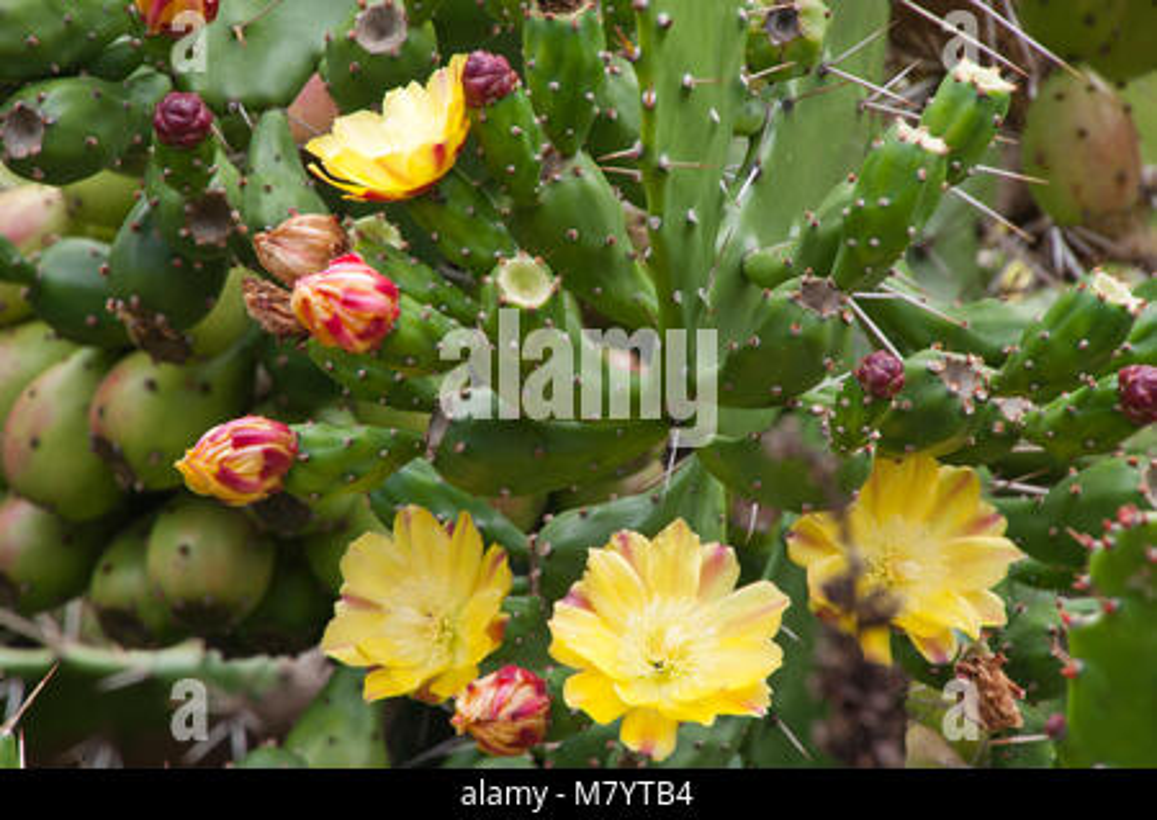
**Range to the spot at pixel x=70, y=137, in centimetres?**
About 60.1 cm.

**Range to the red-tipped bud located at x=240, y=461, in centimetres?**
About 50.7 cm.

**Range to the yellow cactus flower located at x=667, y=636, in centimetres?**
About 49.4 cm.

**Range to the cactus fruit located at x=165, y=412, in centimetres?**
About 65.6 cm.

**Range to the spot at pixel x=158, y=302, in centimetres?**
About 62.5 cm.

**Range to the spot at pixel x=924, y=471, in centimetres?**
About 52.6 cm.

